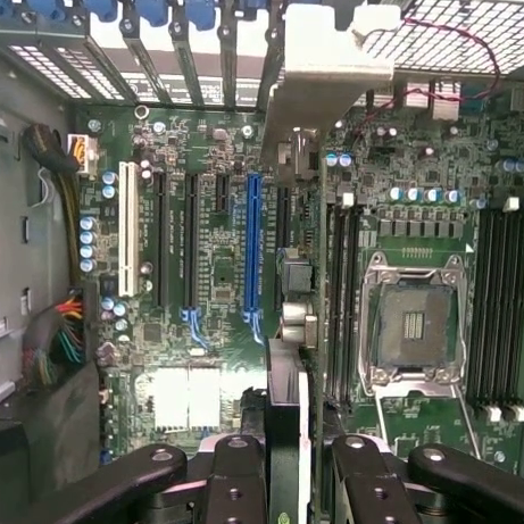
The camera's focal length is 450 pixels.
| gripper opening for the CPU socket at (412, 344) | 75 millimeters |
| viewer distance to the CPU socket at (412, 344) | 318 millimeters |
